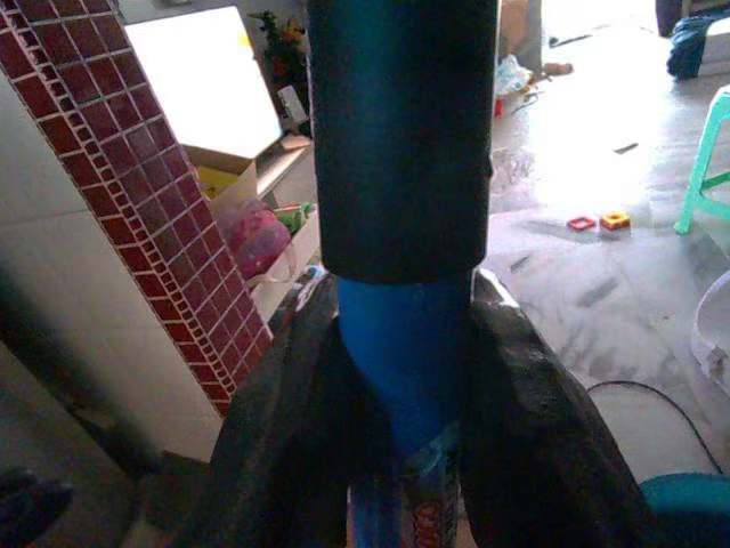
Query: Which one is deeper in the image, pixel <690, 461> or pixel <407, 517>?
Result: pixel <690, 461>
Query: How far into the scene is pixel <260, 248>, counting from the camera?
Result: 108.3 cm
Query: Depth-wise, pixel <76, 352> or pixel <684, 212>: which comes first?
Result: pixel <76, 352>
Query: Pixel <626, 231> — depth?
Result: 149.9 cm
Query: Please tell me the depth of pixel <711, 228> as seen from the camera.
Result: 138.9 cm
